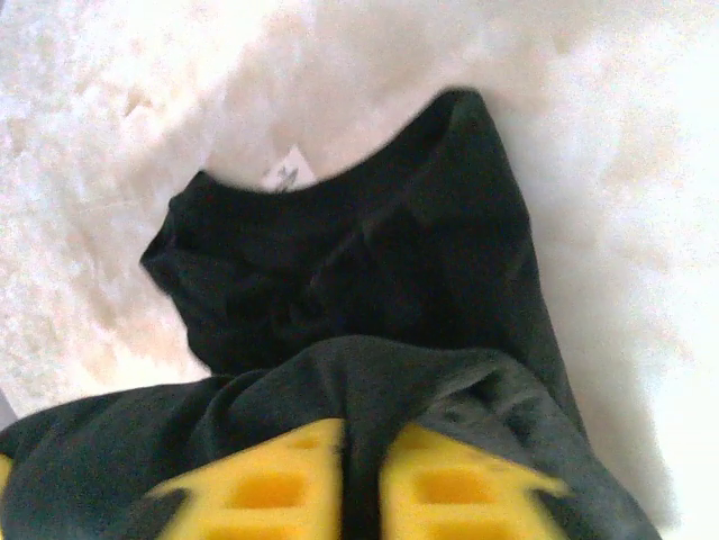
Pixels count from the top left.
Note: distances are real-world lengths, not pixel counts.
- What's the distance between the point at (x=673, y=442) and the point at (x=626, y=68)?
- About 12.9 cm
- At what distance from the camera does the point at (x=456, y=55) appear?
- About 15.3 cm
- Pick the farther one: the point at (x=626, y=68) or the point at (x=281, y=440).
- The point at (x=626, y=68)
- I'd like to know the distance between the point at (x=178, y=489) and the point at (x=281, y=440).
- About 2.1 cm
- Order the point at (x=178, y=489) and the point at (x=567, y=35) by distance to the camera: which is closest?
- The point at (x=178, y=489)
